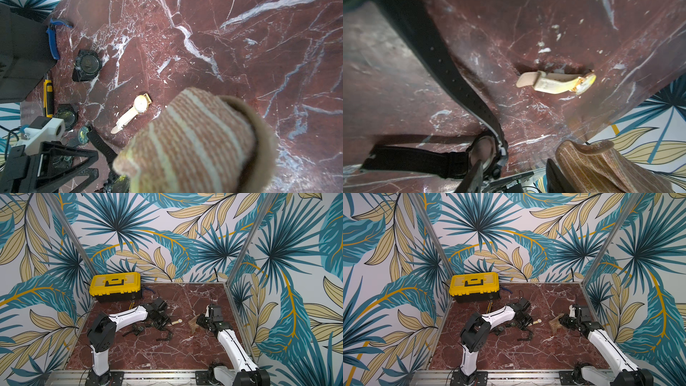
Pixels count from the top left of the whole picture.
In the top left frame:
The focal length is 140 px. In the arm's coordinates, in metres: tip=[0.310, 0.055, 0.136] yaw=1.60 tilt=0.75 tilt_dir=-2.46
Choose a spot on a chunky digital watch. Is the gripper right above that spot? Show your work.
Chunky digital watch: pixel (87, 65)
Going straight down, the gripper lands at: (206, 127)
Offset right in the picture: about -0.255 m
Offset up in the picture: about 0.107 m
Picture right, in the arm's axes = (cos(yaw), sin(yaw)) = (cos(1.60), sin(1.60)) = (-0.029, 1.000)
Picture up, in the arm's axes = (-sin(yaw), cos(yaw)) = (-1.000, -0.029)
Move = offset right * picture right + offset up * picture up = -0.255 * (-0.029, 1.000) + 0.107 * (-1.000, -0.029) = (-0.100, -0.258) m
Goal = tip + move = (0.310, 0.055) + (-0.100, -0.258) = (0.210, -0.203) m
Distance to move = sqrt((-0.100)^2 + (-0.258)^2) = 0.277 m
Lined up (within 0.02 m)? 0.277 >= 0.02, so no
